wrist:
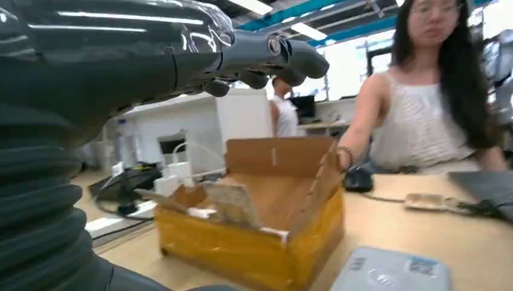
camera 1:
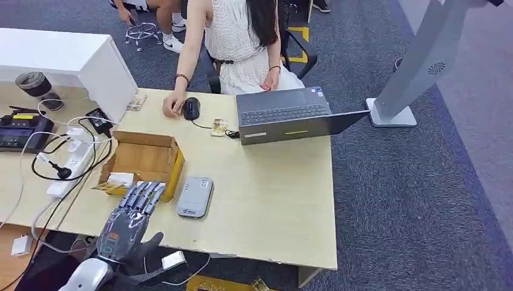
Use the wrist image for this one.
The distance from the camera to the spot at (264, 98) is 0.741 m.
